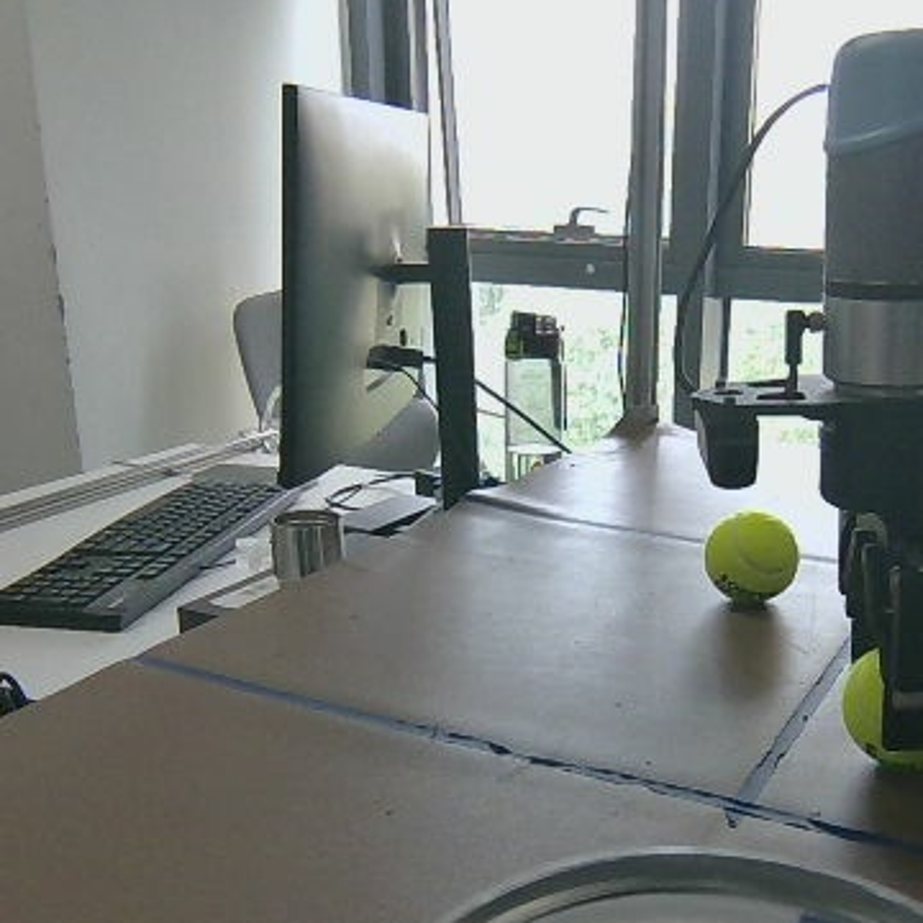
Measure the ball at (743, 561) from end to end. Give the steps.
Real size ≈ 6.5 cm
Edges: (713, 582), (790, 530)
Apparent size = √((790 - 713)² + (582 - 530)²) = 93 px
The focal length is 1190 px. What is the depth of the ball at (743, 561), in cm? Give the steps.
Distance from the camera = focal length · real size / apparent size = 1190 · 6.5 / 93 = 83.2 cm
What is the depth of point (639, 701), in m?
0.705
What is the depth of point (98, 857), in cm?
53.7
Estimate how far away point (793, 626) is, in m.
0.823
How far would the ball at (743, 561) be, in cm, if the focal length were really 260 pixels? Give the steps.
Distance from the camera = focal length · real size / apparent size = 260 · 6.5 / 93 = 18.2 cm
